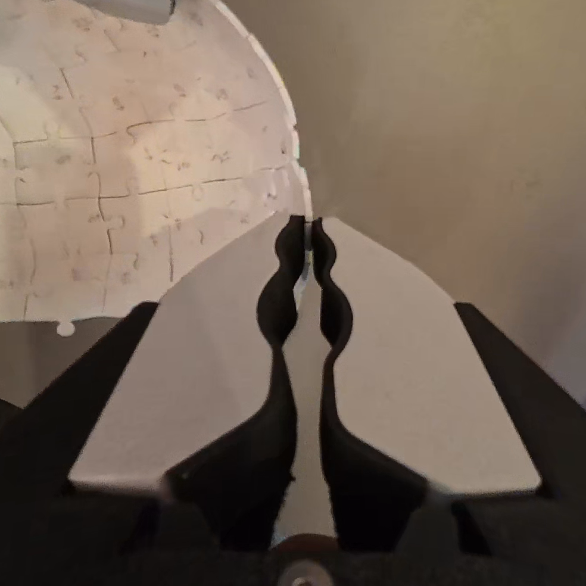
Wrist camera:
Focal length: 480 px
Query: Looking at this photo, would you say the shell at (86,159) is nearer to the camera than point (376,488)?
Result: No.
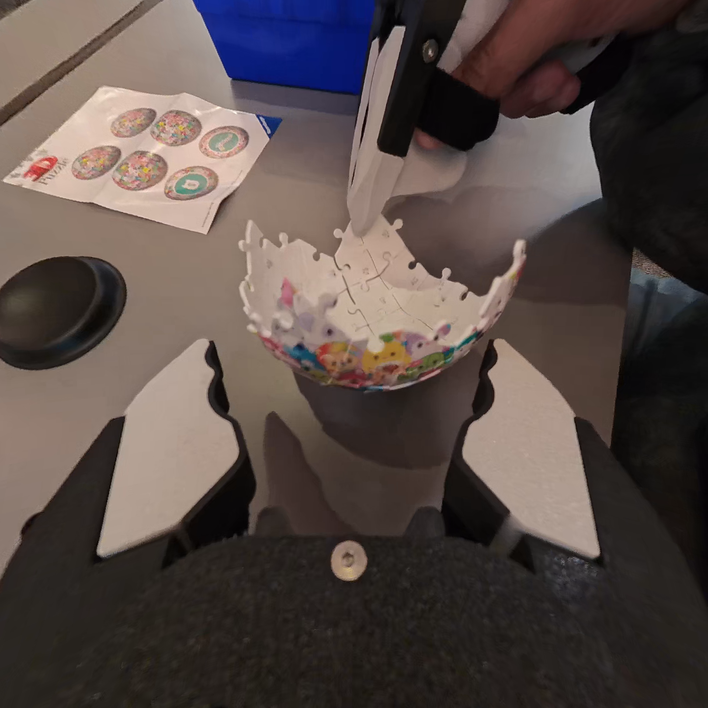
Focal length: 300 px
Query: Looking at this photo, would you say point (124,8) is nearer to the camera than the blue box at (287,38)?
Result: No.
